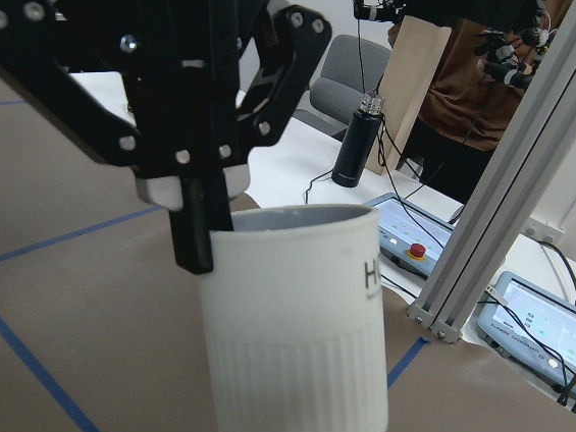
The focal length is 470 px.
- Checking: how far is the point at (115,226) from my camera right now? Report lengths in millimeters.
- Its depth is about 629 mm.
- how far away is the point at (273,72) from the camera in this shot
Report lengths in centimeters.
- It's 21.0 cm away.
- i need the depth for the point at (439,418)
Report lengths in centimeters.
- Looks like 49.0 cm.
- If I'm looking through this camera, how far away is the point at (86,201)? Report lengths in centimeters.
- Depth: 66.0 cm.
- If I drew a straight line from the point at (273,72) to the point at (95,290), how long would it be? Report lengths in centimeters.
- About 40.1 cm apart.
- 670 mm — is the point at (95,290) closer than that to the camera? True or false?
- true
